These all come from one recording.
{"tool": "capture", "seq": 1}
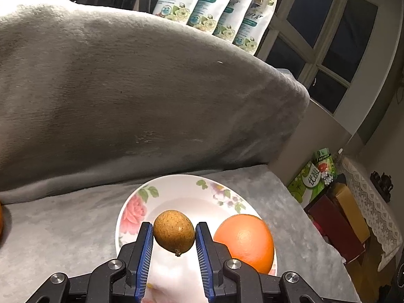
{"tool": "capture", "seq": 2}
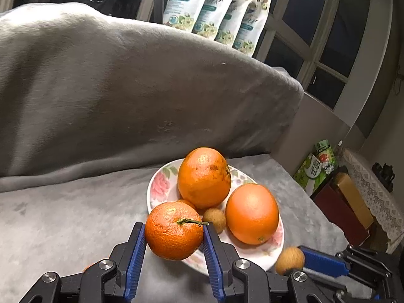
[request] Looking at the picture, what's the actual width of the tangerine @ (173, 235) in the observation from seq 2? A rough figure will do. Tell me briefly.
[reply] Around 0.03 m across.
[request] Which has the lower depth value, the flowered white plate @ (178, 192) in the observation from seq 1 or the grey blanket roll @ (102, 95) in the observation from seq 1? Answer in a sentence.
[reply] It's the grey blanket roll.
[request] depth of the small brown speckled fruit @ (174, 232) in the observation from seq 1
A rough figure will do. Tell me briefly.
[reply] Close to 0.11 m.
